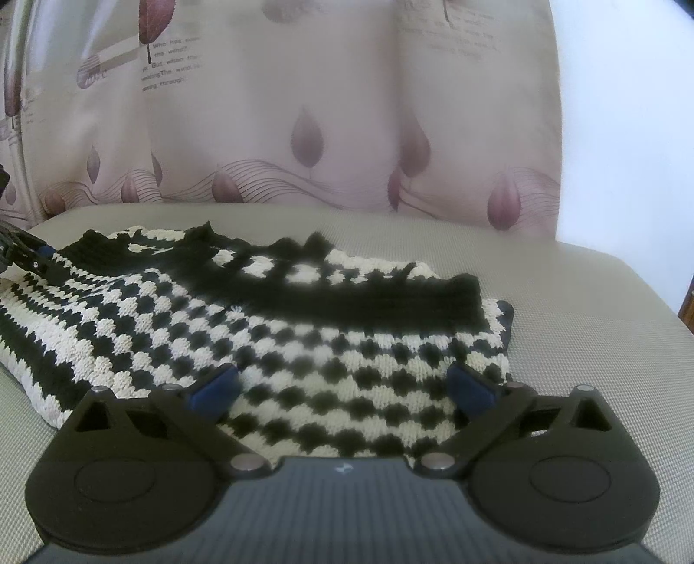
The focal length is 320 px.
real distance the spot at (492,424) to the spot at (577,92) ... 47.5 centimetres.
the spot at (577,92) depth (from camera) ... 29.5 centimetres.
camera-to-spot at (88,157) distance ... 50.5 centimetres.
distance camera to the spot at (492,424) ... 6.7 centimetres.
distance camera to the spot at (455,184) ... 40.4 centimetres.
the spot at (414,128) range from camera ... 37.8 centimetres.
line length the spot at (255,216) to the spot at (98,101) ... 46.9 centimetres.
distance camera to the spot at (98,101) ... 43.3 centimetres.
